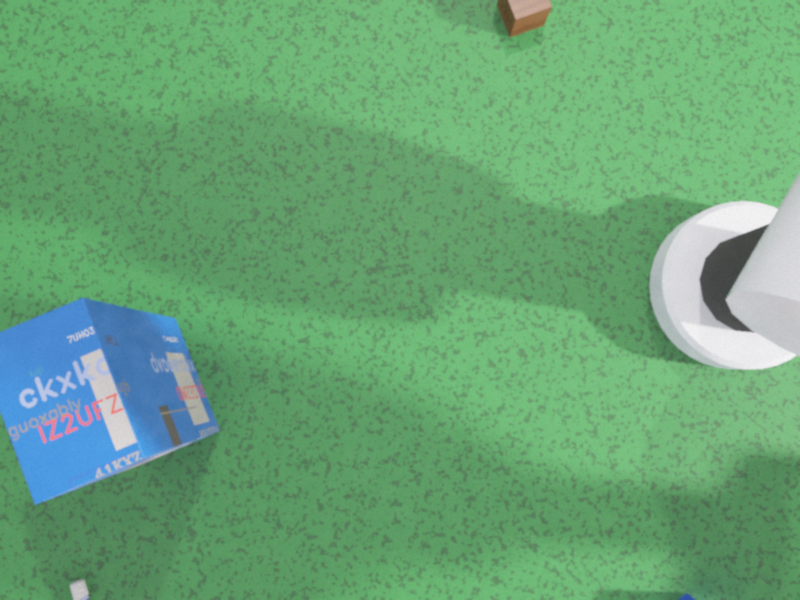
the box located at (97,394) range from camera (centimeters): 40
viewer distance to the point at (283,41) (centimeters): 59
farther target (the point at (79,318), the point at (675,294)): point at (675,294)
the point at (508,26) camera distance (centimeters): 59
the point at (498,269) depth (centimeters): 57
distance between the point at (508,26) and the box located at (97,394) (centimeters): 43
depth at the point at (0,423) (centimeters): 56
